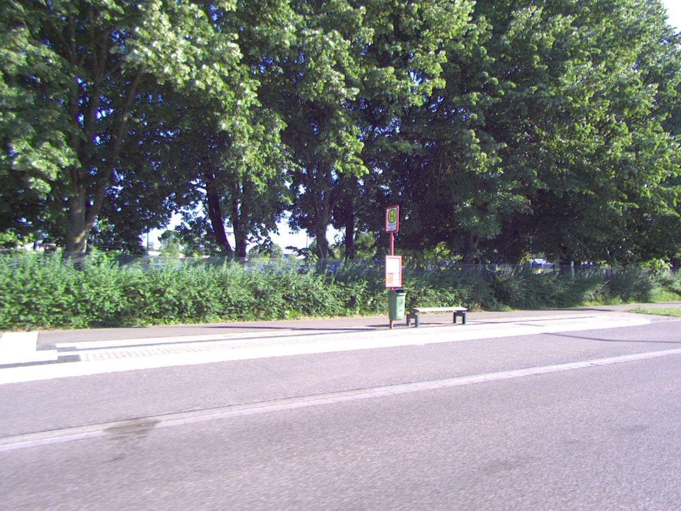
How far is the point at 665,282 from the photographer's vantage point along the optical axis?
94.2 feet

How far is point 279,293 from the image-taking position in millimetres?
12959

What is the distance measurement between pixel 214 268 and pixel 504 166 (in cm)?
1098

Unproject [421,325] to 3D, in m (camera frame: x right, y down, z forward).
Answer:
(1.99, 1.68, 11.07)

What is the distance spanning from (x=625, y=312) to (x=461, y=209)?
23.3 ft

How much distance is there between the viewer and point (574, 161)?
55.9 feet

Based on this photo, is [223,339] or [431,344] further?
[431,344]

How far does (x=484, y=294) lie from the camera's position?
18.2m

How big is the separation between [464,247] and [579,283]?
240 inches

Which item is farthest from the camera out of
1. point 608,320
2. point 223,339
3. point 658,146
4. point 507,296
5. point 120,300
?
point 507,296

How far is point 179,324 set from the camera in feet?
34.0

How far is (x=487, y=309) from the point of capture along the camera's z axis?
1649cm

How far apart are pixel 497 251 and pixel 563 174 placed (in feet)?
34.4

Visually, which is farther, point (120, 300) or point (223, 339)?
point (120, 300)

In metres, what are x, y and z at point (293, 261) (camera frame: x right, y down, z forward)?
(-1.52, 0.18, 13.81)

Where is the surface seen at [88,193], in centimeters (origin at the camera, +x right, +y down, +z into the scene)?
(-765, -179, 1290)

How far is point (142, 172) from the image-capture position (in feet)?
43.0

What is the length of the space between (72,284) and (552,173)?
52.0 feet

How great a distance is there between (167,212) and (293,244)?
5546 millimetres

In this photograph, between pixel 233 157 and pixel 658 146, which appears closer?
pixel 233 157

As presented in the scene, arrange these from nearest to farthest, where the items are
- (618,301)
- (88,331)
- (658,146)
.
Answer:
(88,331), (658,146), (618,301)

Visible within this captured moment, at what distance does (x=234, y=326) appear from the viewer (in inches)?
400

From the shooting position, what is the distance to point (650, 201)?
17.6 m
